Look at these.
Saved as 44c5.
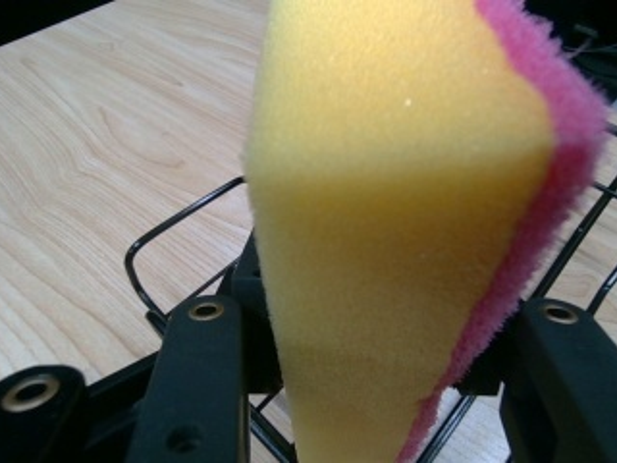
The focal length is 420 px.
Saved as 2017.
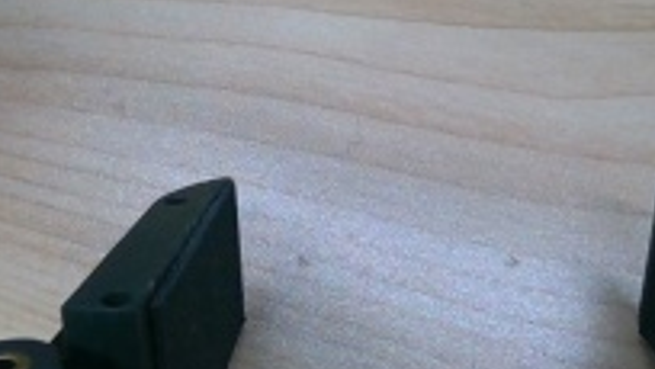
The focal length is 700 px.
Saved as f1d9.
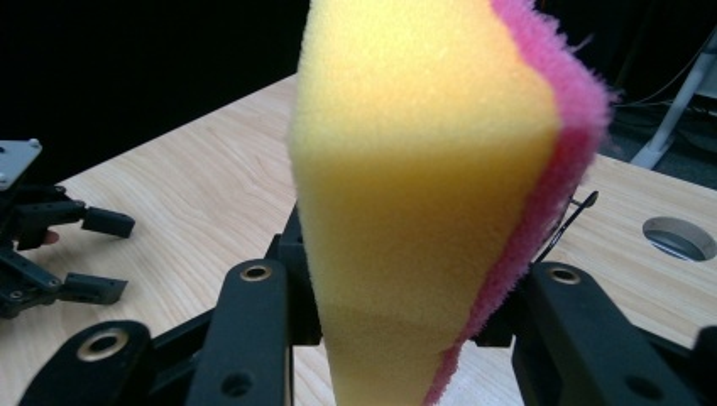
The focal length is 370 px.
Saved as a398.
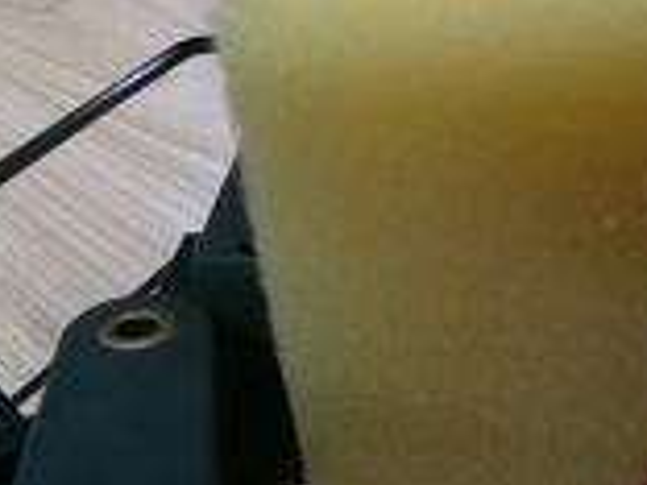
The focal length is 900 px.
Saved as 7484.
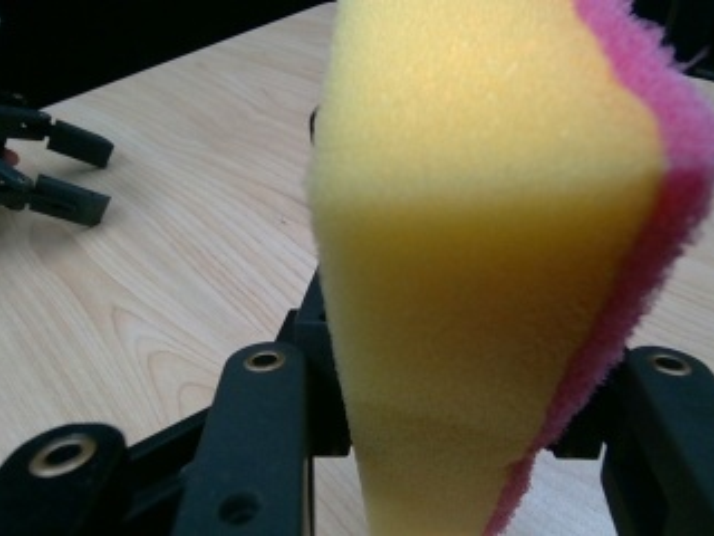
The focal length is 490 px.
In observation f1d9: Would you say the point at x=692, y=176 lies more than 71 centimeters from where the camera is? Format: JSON {"result": true}
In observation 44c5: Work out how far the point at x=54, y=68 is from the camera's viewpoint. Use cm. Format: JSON {"result_cm": 35.8}
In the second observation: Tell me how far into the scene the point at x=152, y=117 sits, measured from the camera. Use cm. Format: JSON {"result_cm": 12.9}
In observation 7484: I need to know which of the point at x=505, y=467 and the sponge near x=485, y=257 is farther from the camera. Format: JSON {"result": "point at x=505, y=467"}
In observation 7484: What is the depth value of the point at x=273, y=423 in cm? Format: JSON {"result_cm": 6.1}
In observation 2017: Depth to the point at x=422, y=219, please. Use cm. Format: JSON {"result_cm": 11.4}
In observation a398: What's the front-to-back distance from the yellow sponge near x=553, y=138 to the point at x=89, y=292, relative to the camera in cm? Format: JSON {"result_cm": 15.9}
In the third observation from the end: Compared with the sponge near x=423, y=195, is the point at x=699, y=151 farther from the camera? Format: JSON {"result": true}
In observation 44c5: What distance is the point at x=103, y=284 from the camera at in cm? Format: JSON {"result_cm": 22.2}
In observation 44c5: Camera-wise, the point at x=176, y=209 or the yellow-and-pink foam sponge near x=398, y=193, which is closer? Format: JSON {"result": "yellow-and-pink foam sponge near x=398, y=193"}
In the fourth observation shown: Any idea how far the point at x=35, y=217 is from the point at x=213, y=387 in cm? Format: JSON {"result_cm": 15.3}
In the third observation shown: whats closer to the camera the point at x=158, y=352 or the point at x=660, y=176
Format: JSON {"result": "point at x=158, y=352"}
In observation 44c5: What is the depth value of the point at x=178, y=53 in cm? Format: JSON {"result_cm": 36.8}
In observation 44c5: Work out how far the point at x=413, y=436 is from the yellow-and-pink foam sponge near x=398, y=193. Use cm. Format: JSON {"result_cm": 5.5}
